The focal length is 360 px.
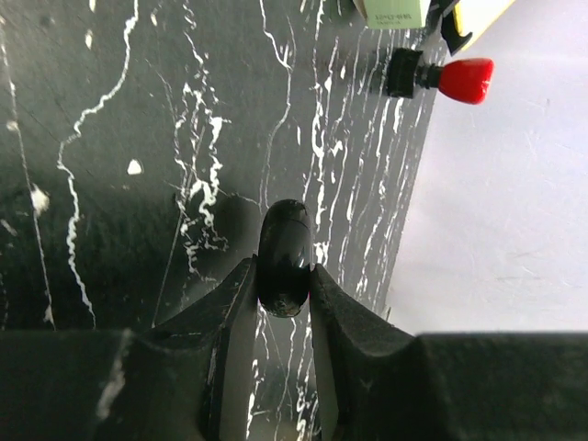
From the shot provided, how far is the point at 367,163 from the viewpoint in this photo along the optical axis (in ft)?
1.050

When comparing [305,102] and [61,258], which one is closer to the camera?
[61,258]

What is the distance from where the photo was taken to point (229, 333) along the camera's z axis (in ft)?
0.258

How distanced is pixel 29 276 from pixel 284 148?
0.397 ft

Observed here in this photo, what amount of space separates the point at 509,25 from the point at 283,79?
0.530 m

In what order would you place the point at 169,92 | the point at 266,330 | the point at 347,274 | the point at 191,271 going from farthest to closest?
the point at 347,274 → the point at 266,330 → the point at 191,271 → the point at 169,92

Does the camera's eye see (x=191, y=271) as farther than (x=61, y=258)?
Yes

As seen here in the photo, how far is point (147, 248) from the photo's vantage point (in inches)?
4.54

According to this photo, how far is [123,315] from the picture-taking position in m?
0.114

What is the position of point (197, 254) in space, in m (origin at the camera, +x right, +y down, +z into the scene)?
(-0.035, 0.012, 0.140)

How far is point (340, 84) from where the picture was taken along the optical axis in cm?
21.7

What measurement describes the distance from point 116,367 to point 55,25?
0.248 feet

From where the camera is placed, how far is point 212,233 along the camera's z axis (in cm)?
14.4

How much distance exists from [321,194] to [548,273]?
1.799 ft

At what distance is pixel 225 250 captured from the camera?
156 mm

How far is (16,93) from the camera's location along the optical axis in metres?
0.072

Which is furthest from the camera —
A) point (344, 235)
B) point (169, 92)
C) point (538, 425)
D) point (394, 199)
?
point (394, 199)

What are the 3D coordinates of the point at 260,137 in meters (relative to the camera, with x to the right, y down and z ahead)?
(-0.012, -0.037, 0.156)

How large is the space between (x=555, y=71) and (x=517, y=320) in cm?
41.5

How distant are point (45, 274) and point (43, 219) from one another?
0.047ft

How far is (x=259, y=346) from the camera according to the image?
0.717 ft

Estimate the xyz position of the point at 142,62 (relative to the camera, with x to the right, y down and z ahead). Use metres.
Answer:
(-0.038, -0.043, 0.095)

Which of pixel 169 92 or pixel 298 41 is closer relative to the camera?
pixel 169 92
